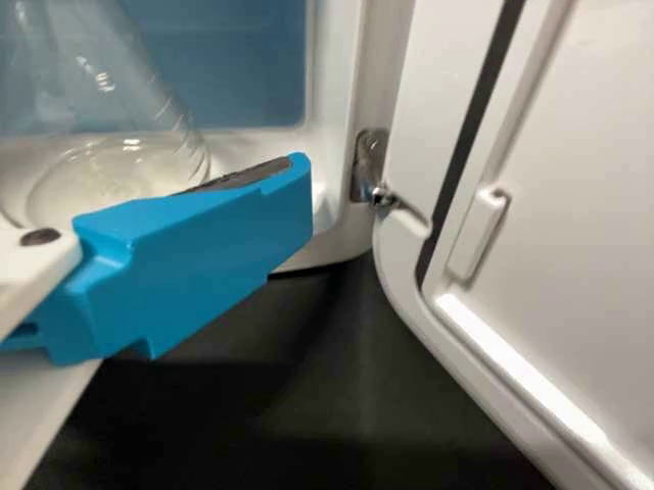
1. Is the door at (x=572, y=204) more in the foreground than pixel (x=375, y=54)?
Yes.
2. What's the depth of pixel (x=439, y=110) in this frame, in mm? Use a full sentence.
From the viewpoint of this photo, pixel (x=439, y=110) is 127 millimeters away.
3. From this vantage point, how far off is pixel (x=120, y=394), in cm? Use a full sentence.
The distance from the camera to pixel (x=120, y=394) is 17.0 centimeters.
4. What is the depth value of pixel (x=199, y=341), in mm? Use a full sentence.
The depth of pixel (x=199, y=341) is 187 millimeters.
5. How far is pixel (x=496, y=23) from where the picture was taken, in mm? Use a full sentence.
In this image, the depth of pixel (x=496, y=23) is roughly 103 millimeters.
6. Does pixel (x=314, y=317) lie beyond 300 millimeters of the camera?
No.
